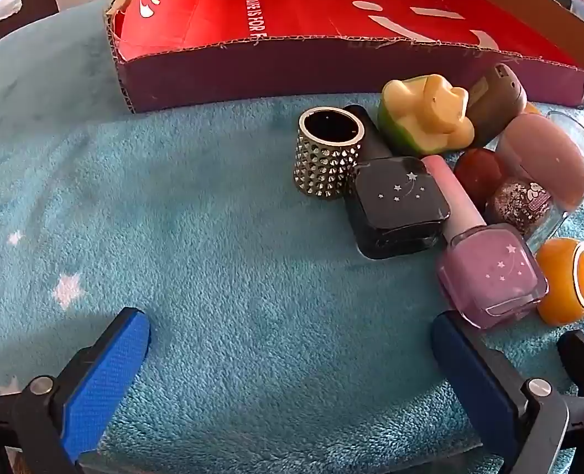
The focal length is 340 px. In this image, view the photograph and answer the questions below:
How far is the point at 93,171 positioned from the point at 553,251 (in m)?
0.210

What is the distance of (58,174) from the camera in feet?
0.484

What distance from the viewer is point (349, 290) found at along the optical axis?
0.117 meters

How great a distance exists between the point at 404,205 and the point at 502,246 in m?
0.040

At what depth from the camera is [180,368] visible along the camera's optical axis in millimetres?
100

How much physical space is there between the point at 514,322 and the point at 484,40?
0.293 metres

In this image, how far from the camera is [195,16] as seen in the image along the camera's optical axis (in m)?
0.221

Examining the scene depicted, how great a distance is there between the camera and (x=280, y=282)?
0.119 m

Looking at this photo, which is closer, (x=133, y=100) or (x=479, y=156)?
(x=479, y=156)

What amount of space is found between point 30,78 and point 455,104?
1.113 ft

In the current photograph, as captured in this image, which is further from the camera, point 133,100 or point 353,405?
point 133,100

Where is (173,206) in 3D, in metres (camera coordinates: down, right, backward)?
(-0.012, -0.050, -0.137)

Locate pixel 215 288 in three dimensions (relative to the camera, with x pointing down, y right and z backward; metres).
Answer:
(0.018, -0.026, -0.117)

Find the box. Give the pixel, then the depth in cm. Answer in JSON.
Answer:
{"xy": [347, 74], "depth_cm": 17.0}

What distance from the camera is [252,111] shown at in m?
0.175

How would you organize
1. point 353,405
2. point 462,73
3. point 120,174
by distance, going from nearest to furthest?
point 353,405, point 120,174, point 462,73

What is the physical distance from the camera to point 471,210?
0.394 feet

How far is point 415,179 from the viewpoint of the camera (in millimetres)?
123
